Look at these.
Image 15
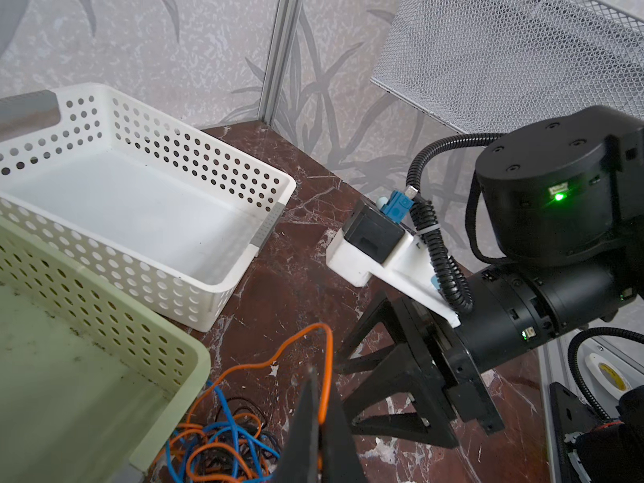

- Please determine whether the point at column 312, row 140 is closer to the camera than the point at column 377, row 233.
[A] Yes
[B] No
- [B]
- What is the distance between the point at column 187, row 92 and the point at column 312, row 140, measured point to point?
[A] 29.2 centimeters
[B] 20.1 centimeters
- [A]
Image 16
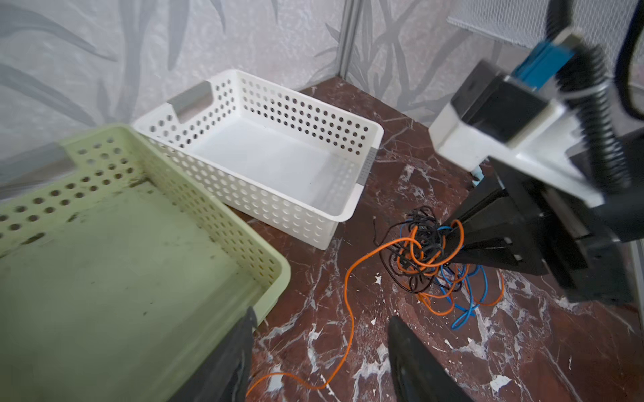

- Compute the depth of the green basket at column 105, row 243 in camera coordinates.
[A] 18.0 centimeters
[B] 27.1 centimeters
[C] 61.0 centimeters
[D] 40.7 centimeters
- [B]
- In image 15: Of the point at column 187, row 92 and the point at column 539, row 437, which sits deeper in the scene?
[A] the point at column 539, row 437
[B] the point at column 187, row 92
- [B]
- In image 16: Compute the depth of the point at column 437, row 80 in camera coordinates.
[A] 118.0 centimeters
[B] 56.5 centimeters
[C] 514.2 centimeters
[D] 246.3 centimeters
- [B]
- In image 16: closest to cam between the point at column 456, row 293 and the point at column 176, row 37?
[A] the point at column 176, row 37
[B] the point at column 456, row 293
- [B]
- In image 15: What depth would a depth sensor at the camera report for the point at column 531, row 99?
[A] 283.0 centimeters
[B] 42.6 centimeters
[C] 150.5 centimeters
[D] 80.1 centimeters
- [B]
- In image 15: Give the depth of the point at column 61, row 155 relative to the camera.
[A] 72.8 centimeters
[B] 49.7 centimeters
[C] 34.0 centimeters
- [C]
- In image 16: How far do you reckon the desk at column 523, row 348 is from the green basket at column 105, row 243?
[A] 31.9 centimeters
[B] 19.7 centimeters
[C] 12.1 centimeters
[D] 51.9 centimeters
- [D]
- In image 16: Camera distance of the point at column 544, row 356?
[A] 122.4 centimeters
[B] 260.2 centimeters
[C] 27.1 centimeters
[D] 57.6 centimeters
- [C]
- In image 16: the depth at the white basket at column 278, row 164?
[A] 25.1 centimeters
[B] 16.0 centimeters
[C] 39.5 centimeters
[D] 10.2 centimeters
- [C]
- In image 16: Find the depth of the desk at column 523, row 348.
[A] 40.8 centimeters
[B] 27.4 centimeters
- [B]
